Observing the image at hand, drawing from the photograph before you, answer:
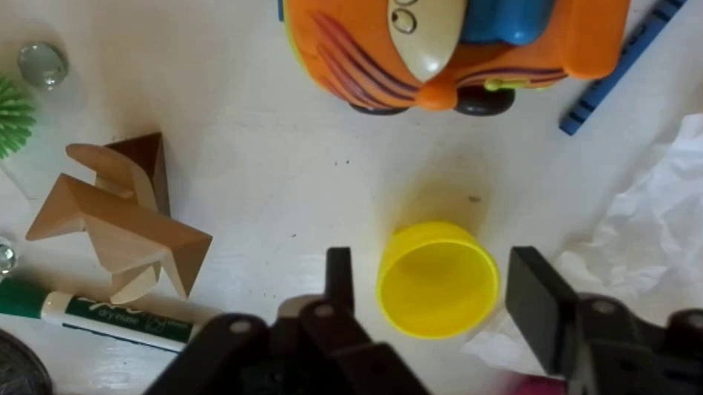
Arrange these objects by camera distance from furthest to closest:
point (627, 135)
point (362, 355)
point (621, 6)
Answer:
point (627, 135) > point (621, 6) > point (362, 355)

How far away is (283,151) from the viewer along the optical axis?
262 millimetres

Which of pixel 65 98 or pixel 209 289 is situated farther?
pixel 209 289

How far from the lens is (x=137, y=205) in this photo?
0.217 metres

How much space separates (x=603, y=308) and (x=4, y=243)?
0.277m

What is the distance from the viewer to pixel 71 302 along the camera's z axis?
28.0 centimetres

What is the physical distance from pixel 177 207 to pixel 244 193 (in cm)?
3.5

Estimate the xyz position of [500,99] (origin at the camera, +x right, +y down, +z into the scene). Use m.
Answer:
(0.062, -0.041, 0.228)

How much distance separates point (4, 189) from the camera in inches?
10.30

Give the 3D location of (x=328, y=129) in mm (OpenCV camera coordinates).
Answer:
(-11, -32, 258)

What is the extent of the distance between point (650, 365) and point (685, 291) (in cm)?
23.3

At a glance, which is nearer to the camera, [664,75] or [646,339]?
[646,339]

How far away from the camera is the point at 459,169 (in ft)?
0.888

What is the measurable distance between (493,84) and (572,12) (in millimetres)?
36

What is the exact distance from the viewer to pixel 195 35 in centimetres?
23.5

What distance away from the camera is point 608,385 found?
9.3 cm

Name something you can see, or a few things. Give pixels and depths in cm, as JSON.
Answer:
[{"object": "blue crayon", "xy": [636, 46], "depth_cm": 24.3}, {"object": "yellow cup", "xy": [439, 287], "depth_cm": 28.6}, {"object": "orange toy car", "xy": [451, 7], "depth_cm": 17.1}]

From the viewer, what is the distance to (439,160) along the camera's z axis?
26.8 centimetres
